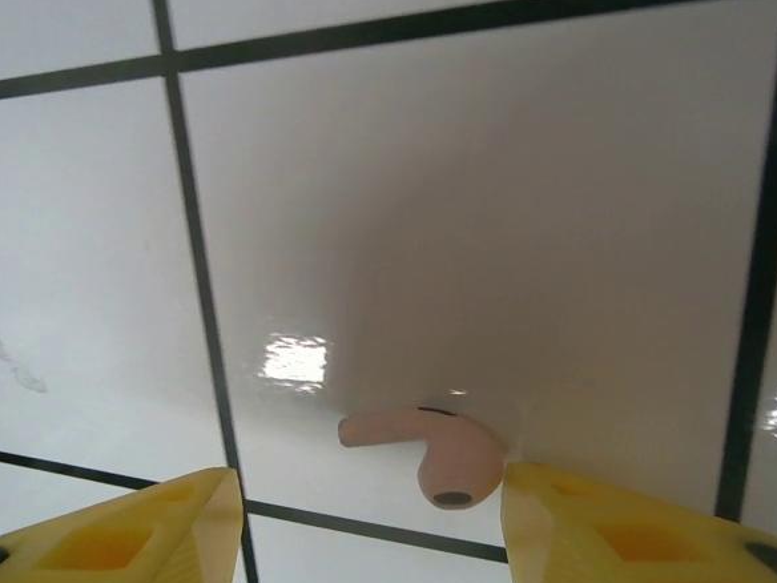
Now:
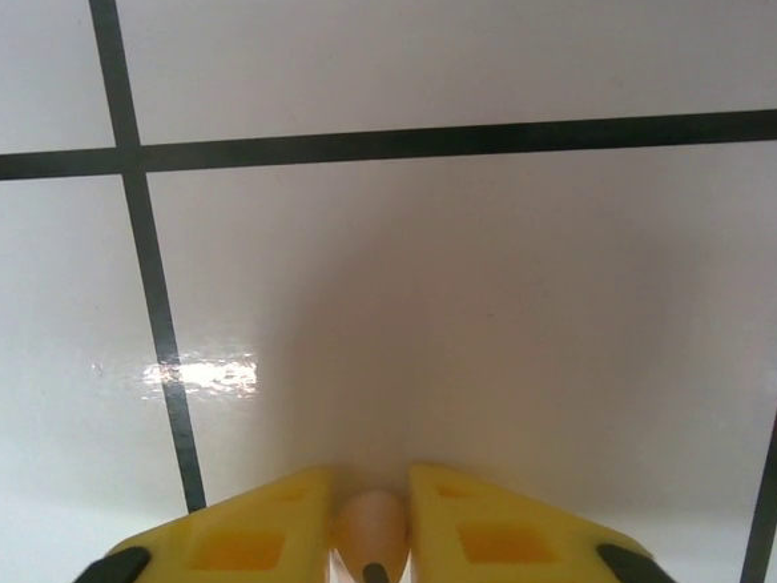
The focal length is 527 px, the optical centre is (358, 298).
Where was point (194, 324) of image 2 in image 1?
[217, 207]
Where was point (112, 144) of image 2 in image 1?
[154, 51]
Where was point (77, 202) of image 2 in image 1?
[132, 102]
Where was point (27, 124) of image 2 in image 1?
[98, 38]
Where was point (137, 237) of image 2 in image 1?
[175, 130]
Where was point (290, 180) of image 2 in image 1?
[291, 70]
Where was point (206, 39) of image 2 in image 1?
out of view
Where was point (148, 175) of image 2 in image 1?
[180, 75]
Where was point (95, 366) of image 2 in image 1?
[144, 247]
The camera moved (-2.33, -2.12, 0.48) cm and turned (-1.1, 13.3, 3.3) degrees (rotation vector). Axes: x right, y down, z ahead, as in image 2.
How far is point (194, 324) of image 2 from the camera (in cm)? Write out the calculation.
Match in image 1: (217, 207)
Lens distortion: small
With the camera's turn undone = (217, 207) rotated by (1.1, -13.3, -3.3) degrees = (68, 200)
Disparity in x = 68 - 194 = -126 px
Pixels from centre = 68 - 358 = -290 px
Depth = (focal length * move right - pixels from centre * move ahead) / disparity = (527 * (-2.33) - (-290) * 0.48) / (-126) = (-1227.91 - (-139.2)) / (-126) = -1088.71 / (-126) = 8.6 cm
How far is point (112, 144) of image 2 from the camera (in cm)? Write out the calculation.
Match in image 1: (154, 51)
Lens distortion: small
With the camera's turn undone = (154, 51) rotated by (1.1, -13.3, -3.3) degrees = (-24, 22)
Disparity in x = -24 - 112 = -136 px
Pixels from centre = -24 - 358 = -382 px
Depth = (focal length * move right - pixels from centre * move ahead) / disparity = (527 * (-2.33) - (-382) * 0.48) / (-136) = (-1227.91 - (-183.36)) / (-136) = -1044.55 / (-136) = 7.7 cm
